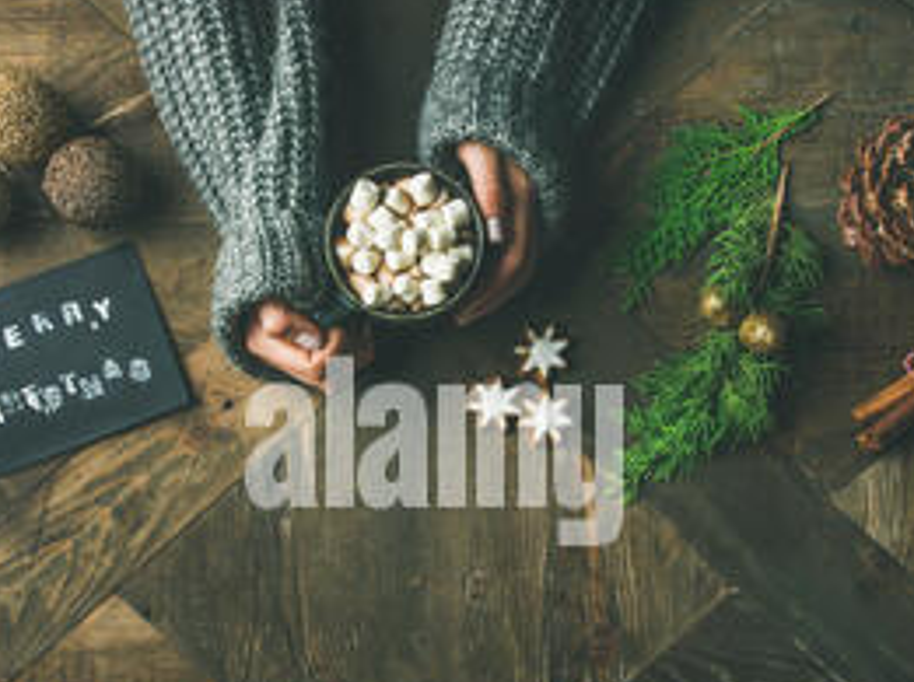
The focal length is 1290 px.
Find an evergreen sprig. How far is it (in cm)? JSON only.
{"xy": [744, 278], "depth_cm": 76.2}
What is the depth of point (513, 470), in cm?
78.6
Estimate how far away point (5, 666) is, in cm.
79.1
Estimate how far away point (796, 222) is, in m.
0.787
